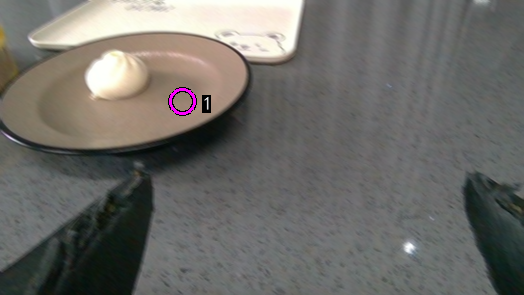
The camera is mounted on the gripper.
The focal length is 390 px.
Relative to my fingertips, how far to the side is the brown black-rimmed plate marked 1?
Left 93 mm.

